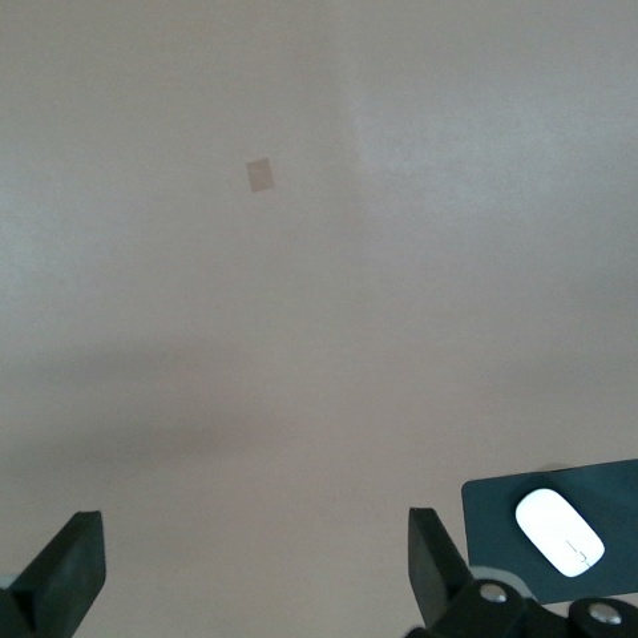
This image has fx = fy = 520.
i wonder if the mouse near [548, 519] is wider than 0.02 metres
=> yes
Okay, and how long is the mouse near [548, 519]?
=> The true length of the mouse near [548, 519], not its pixel size, is 10.7 centimetres.
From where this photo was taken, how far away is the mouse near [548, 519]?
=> From the lens, the mouse near [548, 519] is about 55.3 centimetres away.
